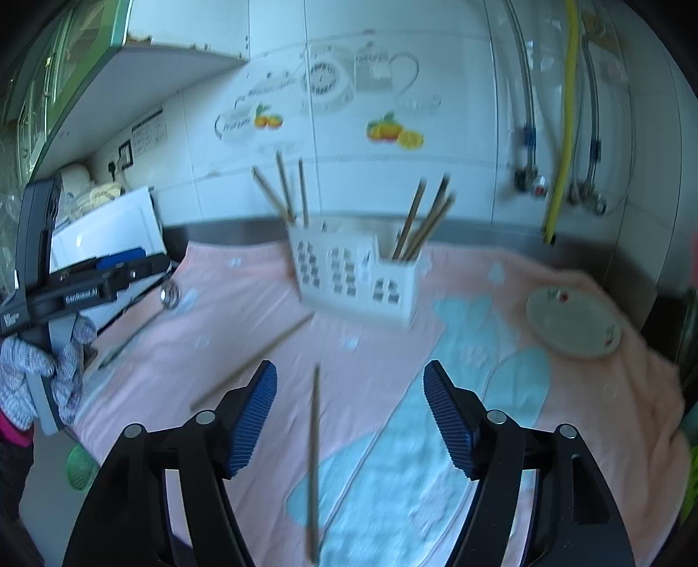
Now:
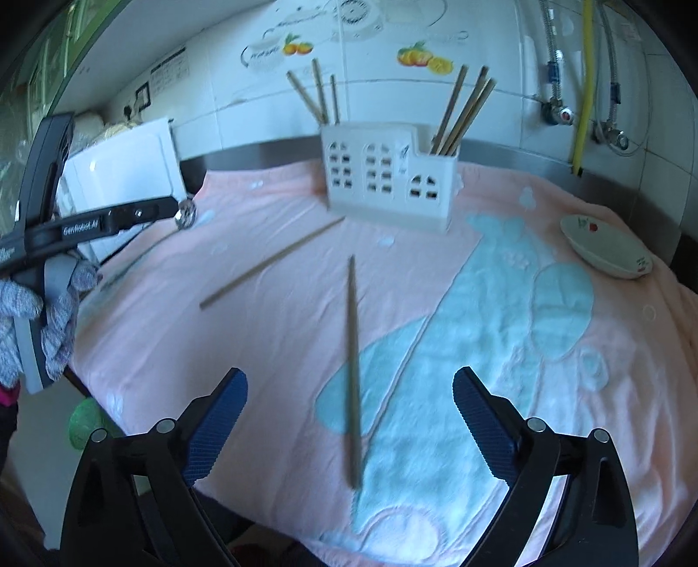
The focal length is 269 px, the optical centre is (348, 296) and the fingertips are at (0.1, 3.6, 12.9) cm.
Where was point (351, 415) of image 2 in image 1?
[311, 512]
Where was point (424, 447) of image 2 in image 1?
[365, 537]
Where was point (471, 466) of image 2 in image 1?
[400, 552]
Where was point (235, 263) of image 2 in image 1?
[217, 364]
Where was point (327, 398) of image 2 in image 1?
[295, 500]
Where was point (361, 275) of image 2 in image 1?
[324, 389]
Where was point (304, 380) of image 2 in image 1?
[278, 484]
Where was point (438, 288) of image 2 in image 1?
[391, 400]
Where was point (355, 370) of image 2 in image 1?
[315, 478]
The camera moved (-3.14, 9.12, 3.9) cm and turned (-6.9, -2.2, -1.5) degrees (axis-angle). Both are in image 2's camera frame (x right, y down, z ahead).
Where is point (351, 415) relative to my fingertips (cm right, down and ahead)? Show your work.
In image 1: (311, 512)
Lens distortion: too large to triangulate
Estimated depth: about 16.2 cm
Right of the camera: about 0.2 cm
Down from the camera: about 7.7 cm
From the fingertips = (right, down, depth) - fingertips = (0.2, 7.7, 16.2) - (0.1, 3.6, 12.9) = (0.1, 4.1, 3.3) cm
Between the fingers? no
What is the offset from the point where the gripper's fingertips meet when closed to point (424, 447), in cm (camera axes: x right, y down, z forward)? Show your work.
In image 1: (365, 537)
Lens distortion: too large to triangulate
Estimated depth: about 14.1 cm
Right of the camera: about 4.7 cm
Down from the camera: about 9.2 cm
From the fingertips = (right, down, depth) - fingertips = (4.7, 9.2, 14.1) - (0.1, 3.6, 12.9) = (4.6, 5.6, 1.2) cm
Between the fingers? no
